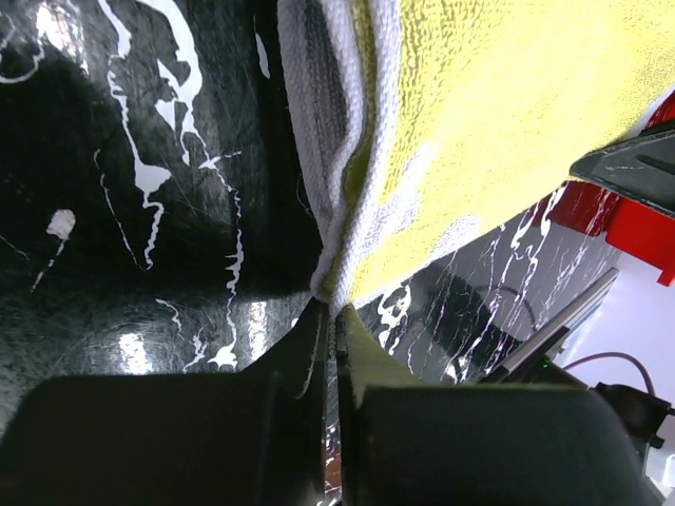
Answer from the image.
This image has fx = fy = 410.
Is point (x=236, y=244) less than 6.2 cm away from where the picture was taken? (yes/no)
no
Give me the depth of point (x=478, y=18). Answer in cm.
11 cm
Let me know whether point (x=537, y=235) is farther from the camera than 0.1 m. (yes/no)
yes
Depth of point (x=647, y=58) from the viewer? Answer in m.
0.22 m
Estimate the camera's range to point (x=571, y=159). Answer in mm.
243 mm
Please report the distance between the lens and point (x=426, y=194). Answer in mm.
140 mm
